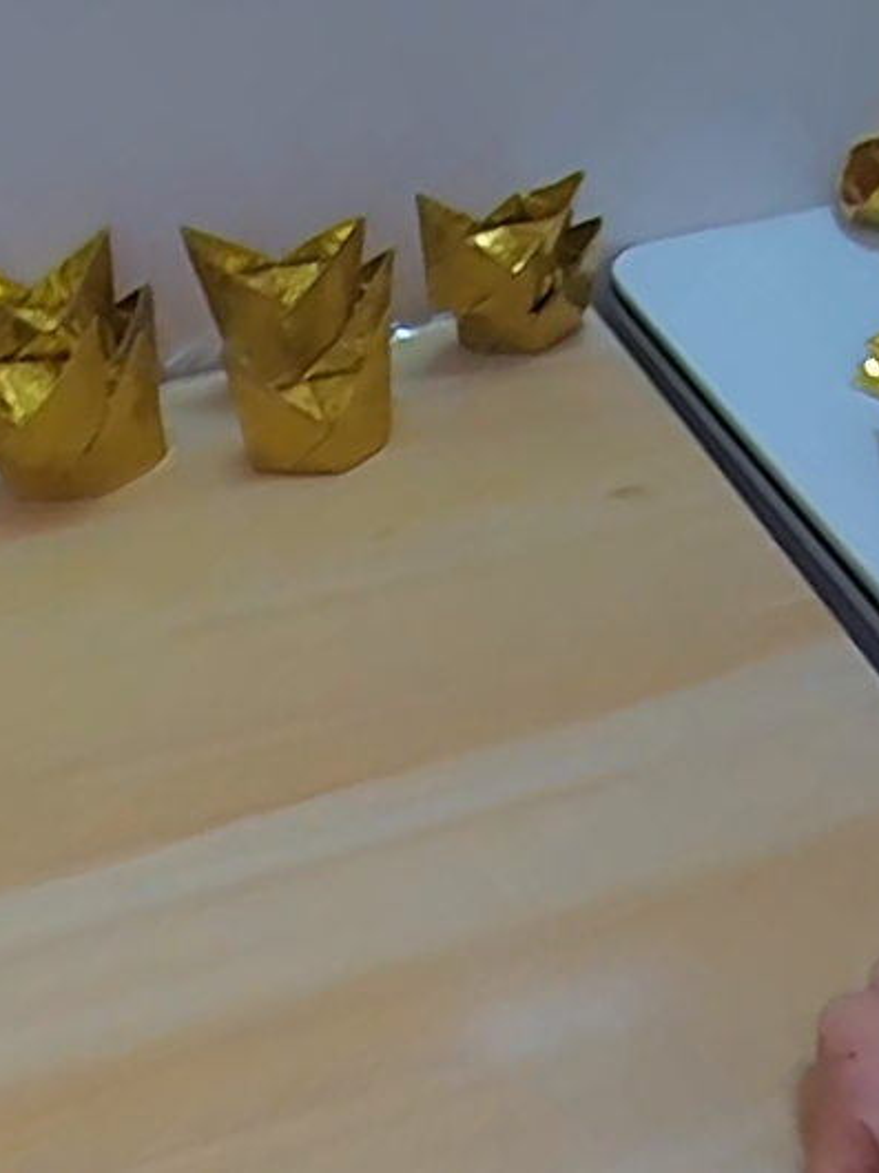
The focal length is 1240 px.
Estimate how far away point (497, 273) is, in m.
0.421
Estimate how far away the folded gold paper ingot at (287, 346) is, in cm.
41.7
